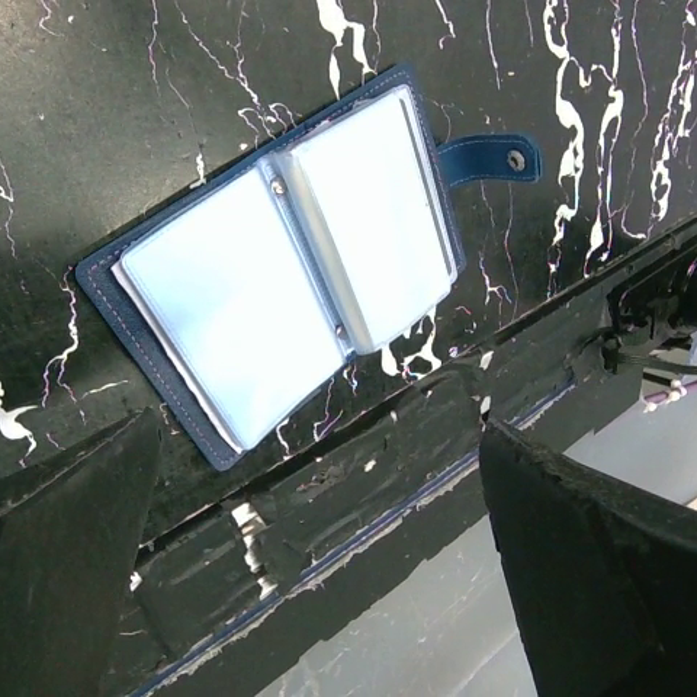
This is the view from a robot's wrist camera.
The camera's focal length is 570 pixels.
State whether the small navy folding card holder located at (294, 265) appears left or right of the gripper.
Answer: Looks like left.
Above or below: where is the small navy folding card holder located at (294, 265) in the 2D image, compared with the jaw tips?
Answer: The small navy folding card holder located at (294, 265) appears above the jaw tips in the 2D image.
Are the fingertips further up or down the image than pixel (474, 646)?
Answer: In the image, the fingertips appear further up.
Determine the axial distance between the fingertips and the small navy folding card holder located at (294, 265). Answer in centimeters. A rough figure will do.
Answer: Still 9 cm.
